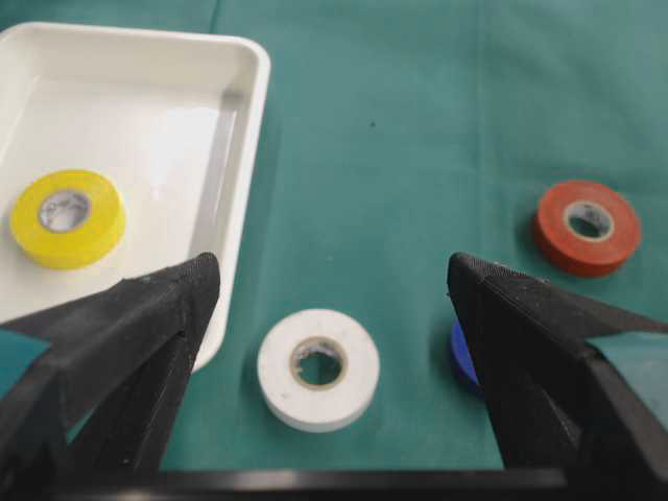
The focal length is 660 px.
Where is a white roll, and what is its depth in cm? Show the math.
Pixel: (309, 407)
Opposite edges: (318, 309), (318, 431)
Span in pixels = 431 - 309 = 122 px
Actual span ≈ 7.8 cm
Depth = focal length * actual span / span in pixels = 660 * 7.8 / 122 = 42.2 cm
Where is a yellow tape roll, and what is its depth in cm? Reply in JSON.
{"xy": [68, 216], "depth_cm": 47.5}
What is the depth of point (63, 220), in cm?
47.2
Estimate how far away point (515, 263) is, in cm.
48.2
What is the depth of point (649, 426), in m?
0.087
